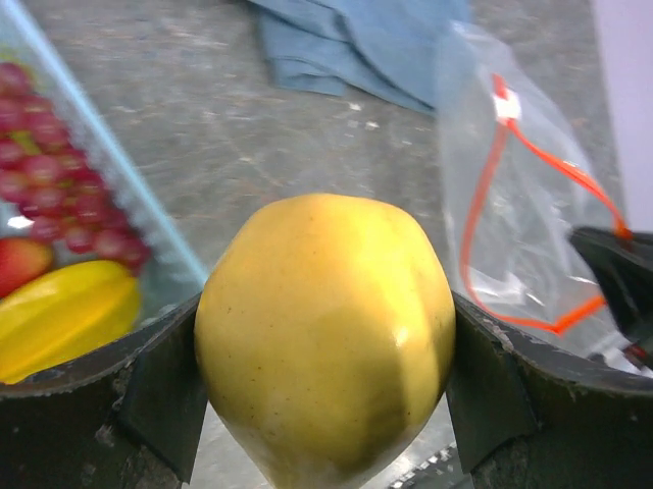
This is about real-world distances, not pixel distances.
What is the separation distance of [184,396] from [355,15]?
0.348 m

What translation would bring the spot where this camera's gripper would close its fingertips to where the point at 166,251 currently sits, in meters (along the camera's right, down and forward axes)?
(-0.098, -0.015, 0.090)

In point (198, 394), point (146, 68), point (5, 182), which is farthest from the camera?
point (146, 68)

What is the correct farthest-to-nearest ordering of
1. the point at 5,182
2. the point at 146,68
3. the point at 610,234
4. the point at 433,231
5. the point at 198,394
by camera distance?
1. the point at 433,231
2. the point at 146,68
3. the point at 610,234
4. the point at 5,182
5. the point at 198,394

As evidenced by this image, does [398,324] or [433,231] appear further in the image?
[433,231]

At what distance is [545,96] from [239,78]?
447mm

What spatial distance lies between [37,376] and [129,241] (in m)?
0.190

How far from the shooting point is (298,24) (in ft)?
1.055

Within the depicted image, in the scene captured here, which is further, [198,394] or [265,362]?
[198,394]

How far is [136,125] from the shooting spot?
0.939 feet

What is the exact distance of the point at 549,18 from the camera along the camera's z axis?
1.870 feet

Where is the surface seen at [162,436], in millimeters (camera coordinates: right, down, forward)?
(-39, 44, 90)

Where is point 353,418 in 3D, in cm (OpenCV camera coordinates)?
(0.5, 3.8, 8.7)

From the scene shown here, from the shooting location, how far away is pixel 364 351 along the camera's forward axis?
8.7 centimetres

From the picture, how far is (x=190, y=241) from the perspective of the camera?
302mm

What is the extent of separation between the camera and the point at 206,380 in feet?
0.333

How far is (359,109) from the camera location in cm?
38.9

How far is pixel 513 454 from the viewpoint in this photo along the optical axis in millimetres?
79

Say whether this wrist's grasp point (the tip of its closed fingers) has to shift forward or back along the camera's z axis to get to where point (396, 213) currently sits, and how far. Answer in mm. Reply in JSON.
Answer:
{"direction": "back", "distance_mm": 39}

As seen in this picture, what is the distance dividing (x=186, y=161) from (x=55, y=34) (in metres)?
0.114

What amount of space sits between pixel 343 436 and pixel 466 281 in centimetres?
39.8

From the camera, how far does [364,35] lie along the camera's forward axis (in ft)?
1.169

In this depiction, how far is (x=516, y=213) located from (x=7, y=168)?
508 mm

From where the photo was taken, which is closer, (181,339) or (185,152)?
(181,339)

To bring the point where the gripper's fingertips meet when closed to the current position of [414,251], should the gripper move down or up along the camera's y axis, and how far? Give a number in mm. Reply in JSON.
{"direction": "up", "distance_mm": 17}

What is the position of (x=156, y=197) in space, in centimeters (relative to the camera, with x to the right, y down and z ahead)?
(-12.9, -3.4, 29.1)

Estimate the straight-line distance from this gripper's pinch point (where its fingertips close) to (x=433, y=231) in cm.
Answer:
30.6
